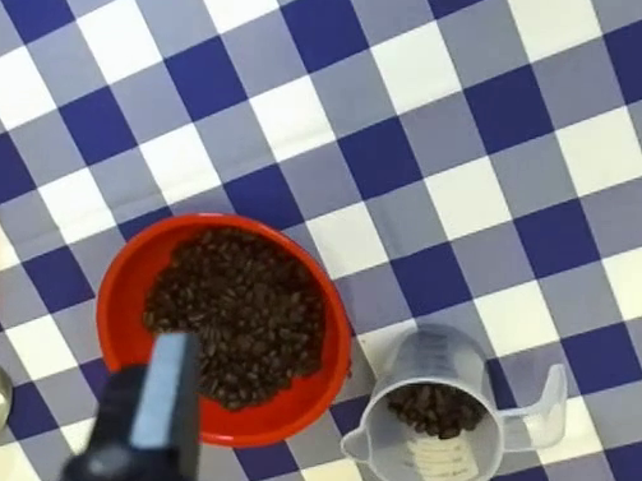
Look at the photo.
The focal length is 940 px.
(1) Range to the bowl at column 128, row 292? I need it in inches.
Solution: 23.5 in.
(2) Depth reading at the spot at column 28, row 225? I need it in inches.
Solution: 25.0 in.
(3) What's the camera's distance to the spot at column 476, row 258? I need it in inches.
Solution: 23.2 in.
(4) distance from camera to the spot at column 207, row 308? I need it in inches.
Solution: 24.2 in.
